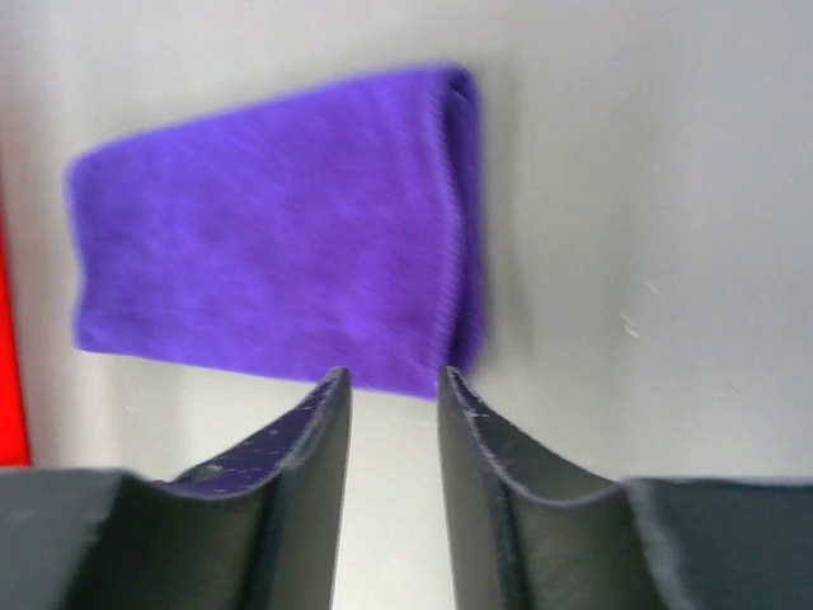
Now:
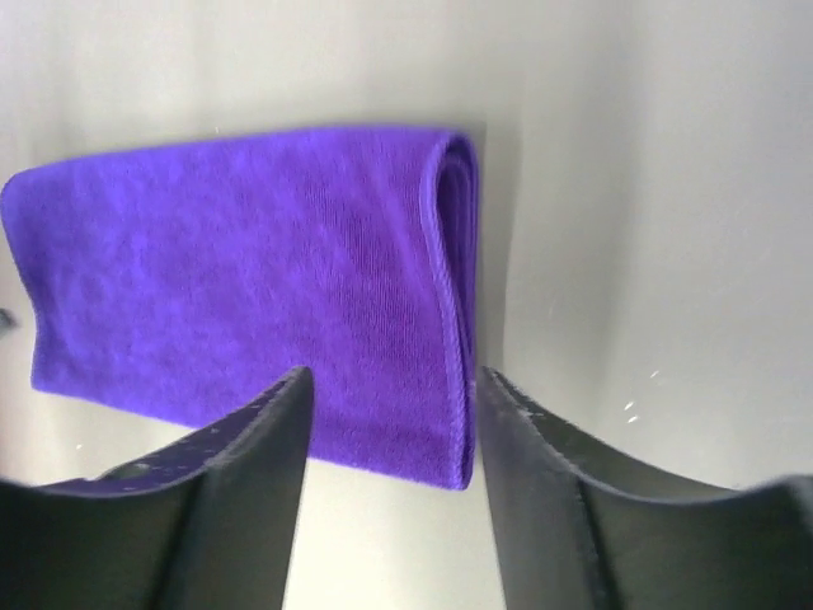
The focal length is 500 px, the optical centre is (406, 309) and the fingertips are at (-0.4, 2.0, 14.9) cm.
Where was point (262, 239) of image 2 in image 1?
[288, 186]
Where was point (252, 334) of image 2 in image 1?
[280, 276]
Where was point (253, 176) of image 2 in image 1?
[281, 128]
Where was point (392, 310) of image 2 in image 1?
[402, 230]
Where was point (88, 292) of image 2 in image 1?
[138, 255]
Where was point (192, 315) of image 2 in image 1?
[229, 266]
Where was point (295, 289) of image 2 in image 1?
[317, 226]
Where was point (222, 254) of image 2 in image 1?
[257, 206]
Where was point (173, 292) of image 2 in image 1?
[212, 246]
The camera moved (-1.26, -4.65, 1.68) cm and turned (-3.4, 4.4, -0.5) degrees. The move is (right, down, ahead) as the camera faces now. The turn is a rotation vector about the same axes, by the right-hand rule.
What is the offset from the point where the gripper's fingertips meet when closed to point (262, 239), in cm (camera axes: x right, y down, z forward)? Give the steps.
In image 1: (288, 186)
Lens distortion: small
Without the rotation = (288, 186) rotated by (3.4, -4.4, 0.5) degrees = (246, 150)
Shift in y = 150 − 239 = -89 px
Pixels from centre = 150 − 309 = -159 px
Depth = (focal length × move down − pixels from centre × move ahead) ÷ shift = (500 × (-4.65) − (-159) × 1.68) ÷ (-89) = (-2325 − (-267.12)) ÷ (-89) = -2057.88 ÷ (-89) = 23.1 cm
Right of the camera = (x − centre x) × depth ÷ focal length = (262 − 406) × 23.1 ÷ 500 = -6.7 cm
Down from the camera = (y − centre y) × depth ÷ focal length = (239 − 309) × 23.1 ÷ 500 = -3.2 cm
Offset = (right, down, depth) − fingertips = (-6.7, -3.2, 23.1) − (-0.4, 2.0, 14.9) = (-6.3, -5.2, 8.2) cm
Between the fingers? no
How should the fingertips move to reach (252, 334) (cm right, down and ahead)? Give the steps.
In image 1: (280, 276)
Lens distortion: small
Without the rotation = (280, 276) rotated by (3.4, -4.4, 0.5) degrees = (238, 244)
Shift in y = 244 − 334 = -90 px
Pixels from centre = 244 − 309 = -65 px
Depth = (focal length × move down − pixels from centre × move ahead) ÷ shift = (500 × (-4.65) − (-65) × 1.68) ÷ (-90) = (-2325 − (-109.2)) ÷ (-90) = -2215.8 ÷ (-90) = 24.6 cm
Right of the camera = (x − centre x) × depth ÷ focal length = (252 − 406) × 24.6 ÷ 500 = -7.6 cm
Down from the camera = (y − centre y) × depth ÷ focal length = (334 − 309) × 24.6 ÷ 500 = 1.2 cm
Offset = (right, down, depth) − fingertips = (-7.6, 1.2, 24.6) − (-0.4, 2.0, 14.9) = (-7.2, -0.8, 9.7) cm
Between the fingers? no
